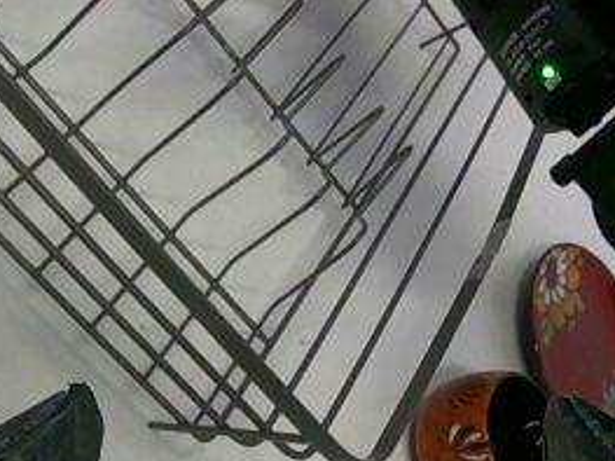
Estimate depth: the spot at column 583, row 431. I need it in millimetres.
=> 123mm
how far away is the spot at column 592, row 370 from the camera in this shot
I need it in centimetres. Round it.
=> 67cm
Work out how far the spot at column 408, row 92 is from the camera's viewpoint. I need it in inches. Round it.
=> 24in
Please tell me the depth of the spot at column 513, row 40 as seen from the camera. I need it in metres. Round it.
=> 0.38m
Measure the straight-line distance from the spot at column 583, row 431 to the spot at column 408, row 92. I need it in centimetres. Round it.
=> 51cm
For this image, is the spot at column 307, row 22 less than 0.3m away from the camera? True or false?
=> false
